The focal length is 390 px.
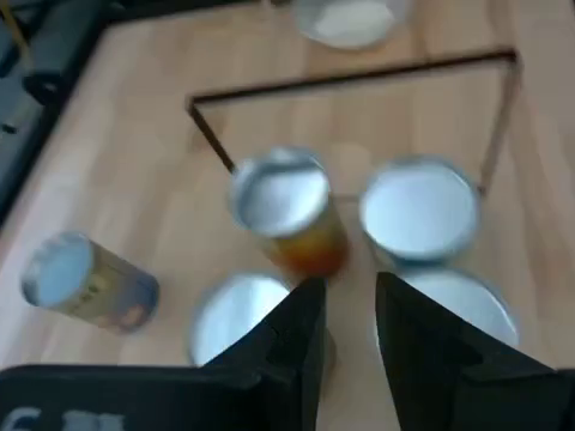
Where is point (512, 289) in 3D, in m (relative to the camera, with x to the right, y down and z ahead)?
(0.188, 0.062, 0.310)

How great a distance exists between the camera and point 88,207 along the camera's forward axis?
503 millimetres

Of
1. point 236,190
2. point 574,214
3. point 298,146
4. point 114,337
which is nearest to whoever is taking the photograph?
point 236,190

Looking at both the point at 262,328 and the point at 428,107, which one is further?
the point at 428,107

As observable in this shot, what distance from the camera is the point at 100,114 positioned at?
0.593 meters

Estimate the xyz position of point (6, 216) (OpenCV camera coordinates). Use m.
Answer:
(-0.371, 0.001, 0.534)

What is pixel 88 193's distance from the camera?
516 millimetres

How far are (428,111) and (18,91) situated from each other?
2.744 m

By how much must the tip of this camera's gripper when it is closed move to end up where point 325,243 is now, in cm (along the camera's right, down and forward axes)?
(0.9, -0.1, 15.5)

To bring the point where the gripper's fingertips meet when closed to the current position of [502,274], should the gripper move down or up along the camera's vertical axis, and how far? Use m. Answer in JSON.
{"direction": "down", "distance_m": 0.031}

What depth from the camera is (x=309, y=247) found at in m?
0.254

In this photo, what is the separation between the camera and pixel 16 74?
2538mm

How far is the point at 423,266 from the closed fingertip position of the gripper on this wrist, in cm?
11.6

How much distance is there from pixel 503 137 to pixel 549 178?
63 mm

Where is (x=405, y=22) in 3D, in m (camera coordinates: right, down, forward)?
(0.156, -0.256, 0.503)

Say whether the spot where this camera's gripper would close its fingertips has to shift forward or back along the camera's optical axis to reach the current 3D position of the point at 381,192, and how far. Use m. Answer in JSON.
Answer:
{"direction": "forward", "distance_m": 0.123}

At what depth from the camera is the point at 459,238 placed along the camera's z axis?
20.5cm

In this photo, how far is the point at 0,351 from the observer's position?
42.9 centimetres

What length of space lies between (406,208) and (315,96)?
303 mm

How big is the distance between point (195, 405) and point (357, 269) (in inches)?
11.30

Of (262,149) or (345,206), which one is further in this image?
(262,149)

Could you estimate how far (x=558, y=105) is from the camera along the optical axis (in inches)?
15.07

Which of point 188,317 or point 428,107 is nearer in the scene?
point 188,317

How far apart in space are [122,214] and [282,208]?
305mm

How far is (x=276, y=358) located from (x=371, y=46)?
517mm

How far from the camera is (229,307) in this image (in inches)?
8.77

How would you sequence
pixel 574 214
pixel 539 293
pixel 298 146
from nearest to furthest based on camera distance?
pixel 539 293 → pixel 574 214 → pixel 298 146
